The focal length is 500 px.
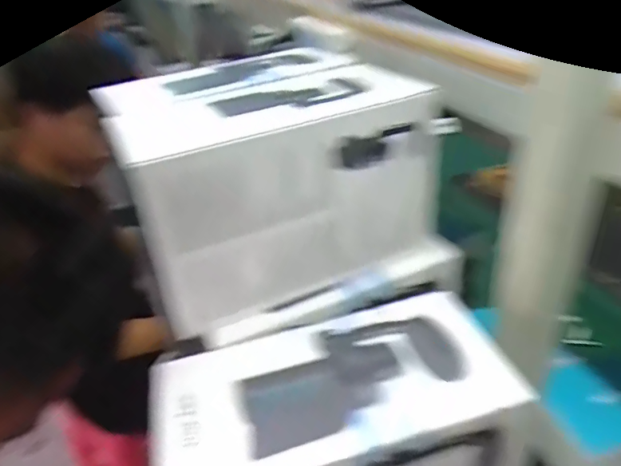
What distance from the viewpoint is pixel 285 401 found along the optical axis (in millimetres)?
325

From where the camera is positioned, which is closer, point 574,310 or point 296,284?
point 296,284

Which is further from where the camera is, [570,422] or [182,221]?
[570,422]

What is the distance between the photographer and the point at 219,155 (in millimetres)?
322

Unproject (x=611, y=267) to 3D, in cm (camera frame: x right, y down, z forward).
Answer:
(65.4, 7.6, 107.8)

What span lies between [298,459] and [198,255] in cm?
14.7

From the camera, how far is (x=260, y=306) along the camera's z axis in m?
0.401

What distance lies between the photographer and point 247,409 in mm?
321

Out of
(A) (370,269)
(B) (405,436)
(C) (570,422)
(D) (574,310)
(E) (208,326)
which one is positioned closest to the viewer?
(B) (405,436)

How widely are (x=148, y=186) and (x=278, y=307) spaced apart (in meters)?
0.153

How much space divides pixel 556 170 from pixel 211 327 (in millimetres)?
275

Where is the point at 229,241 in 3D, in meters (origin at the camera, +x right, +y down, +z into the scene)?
(-0.058, 0.006, 0.353)

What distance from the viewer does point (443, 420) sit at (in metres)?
0.306

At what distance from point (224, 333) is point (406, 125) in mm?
219

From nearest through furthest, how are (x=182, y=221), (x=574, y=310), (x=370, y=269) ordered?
(x=182, y=221), (x=370, y=269), (x=574, y=310)

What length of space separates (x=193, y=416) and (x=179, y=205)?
13.9 cm

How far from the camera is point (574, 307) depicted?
3.349 feet

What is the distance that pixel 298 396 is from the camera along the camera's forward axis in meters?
0.328

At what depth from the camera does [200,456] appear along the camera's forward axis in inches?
11.79

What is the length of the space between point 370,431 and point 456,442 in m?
0.057

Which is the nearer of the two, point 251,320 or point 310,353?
point 310,353

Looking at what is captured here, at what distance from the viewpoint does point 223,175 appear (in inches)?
12.98

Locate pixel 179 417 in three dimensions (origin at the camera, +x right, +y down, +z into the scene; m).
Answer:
(-0.086, 0.121, 0.325)
